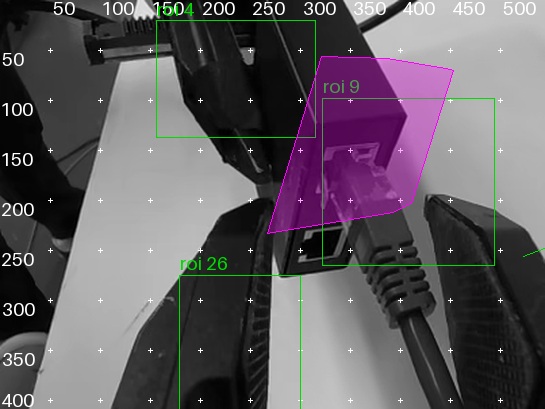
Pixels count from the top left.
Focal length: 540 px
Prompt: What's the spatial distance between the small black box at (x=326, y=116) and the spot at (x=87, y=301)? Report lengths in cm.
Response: 16.7 cm

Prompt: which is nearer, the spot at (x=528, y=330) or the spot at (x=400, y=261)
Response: the spot at (x=528, y=330)

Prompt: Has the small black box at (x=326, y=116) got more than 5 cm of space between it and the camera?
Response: yes

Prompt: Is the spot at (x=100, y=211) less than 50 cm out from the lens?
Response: yes

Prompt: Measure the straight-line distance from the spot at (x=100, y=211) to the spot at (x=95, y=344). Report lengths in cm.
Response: 7.0 cm

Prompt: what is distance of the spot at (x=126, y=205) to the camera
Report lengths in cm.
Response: 26.2 cm

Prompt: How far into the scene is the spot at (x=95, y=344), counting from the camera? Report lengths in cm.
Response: 21.9 cm

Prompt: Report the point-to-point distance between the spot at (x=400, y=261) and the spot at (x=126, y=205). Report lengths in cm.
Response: 19.0 cm

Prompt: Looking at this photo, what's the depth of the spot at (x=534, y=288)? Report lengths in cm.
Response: 6.6 cm

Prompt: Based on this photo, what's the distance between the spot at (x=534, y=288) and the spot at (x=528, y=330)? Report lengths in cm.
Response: 0.7 cm

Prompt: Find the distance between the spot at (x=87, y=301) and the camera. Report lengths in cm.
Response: 23.3 cm

